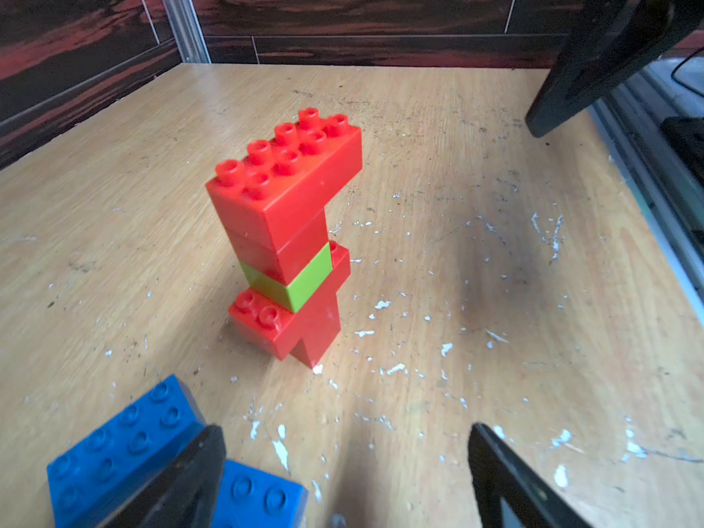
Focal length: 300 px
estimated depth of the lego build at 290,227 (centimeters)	11
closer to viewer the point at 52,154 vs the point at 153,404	point at 153,404
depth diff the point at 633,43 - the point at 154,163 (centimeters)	-21
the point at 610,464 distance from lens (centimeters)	15
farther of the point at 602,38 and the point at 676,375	point at 676,375
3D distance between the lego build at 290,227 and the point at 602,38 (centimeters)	14
